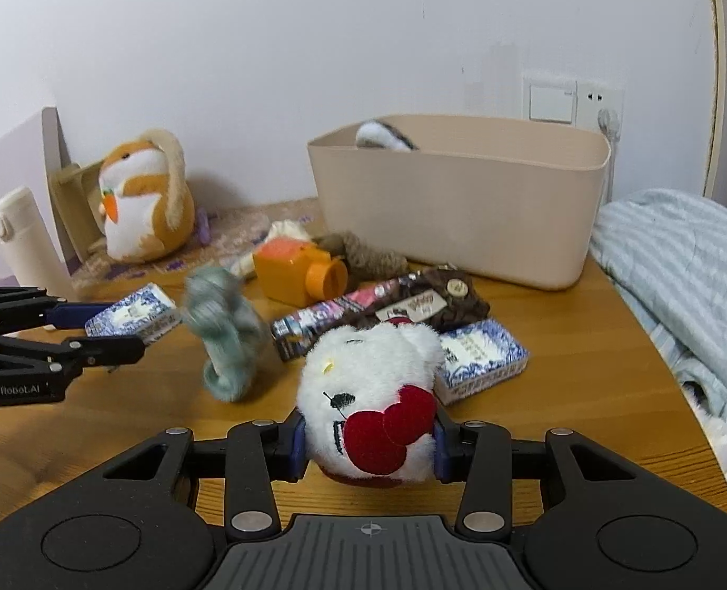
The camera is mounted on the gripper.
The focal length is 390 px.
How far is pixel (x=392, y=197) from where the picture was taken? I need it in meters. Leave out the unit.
0.344
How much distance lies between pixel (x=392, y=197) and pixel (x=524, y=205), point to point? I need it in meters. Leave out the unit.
0.117
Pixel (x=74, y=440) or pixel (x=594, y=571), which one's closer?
pixel (x=594, y=571)
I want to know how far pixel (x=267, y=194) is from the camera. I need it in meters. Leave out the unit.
0.604
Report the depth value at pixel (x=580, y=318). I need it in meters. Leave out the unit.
0.290
